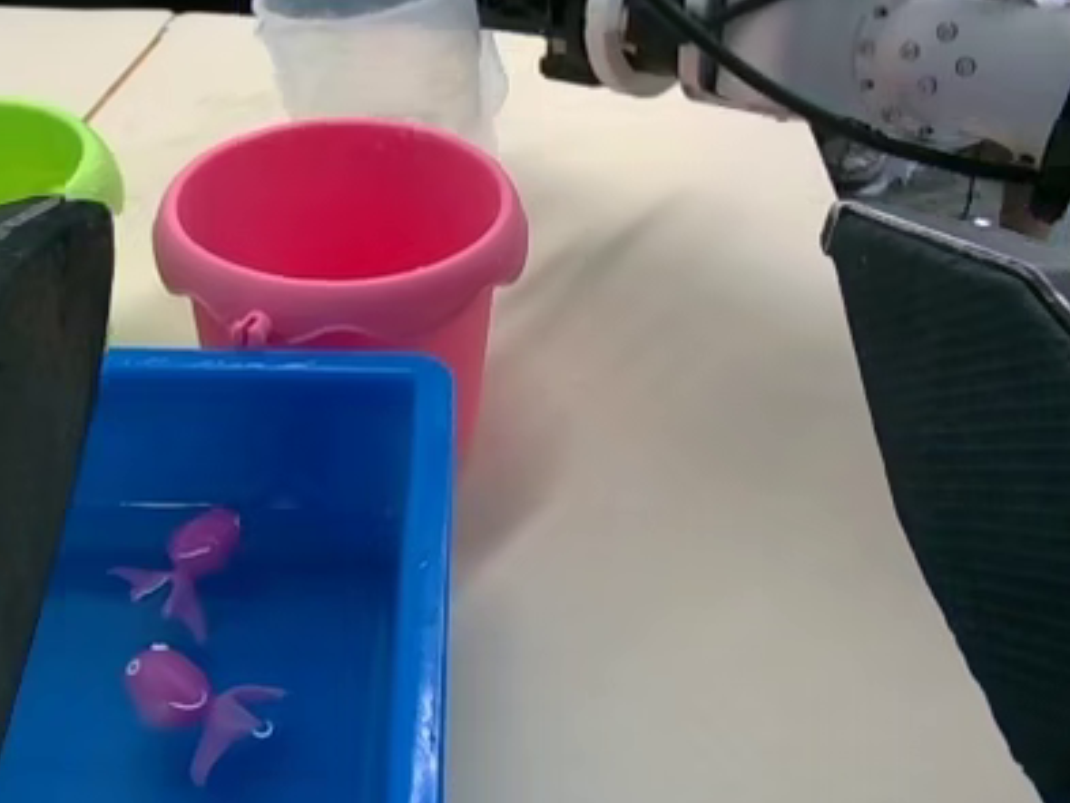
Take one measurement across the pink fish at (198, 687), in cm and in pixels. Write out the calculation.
Real size ≈ 3.2 cm
Edge pixels: (161, 642), (241, 739)
Size in the image = √((241 - 161)² + (739 - 642)²) = 126 px
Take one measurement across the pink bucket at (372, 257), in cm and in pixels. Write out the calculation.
Real size ≈ 10.5 cm
Edge pixels: (176, 181), (490, 304)
Size in the image = √((490 - 176)² + (304 - 181)²) = 337 px
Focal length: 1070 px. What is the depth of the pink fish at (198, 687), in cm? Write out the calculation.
Distance = focal length · real size / size in the image = 1070 · 3.2 / 126 = 27.2 cm
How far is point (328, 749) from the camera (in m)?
0.259
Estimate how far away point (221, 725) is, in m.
0.265
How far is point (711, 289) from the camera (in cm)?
43.9
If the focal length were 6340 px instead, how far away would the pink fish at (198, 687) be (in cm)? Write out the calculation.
Distance = focal length · real size / size in the image = 6340 · 3.2 / 126 = 161.0 cm
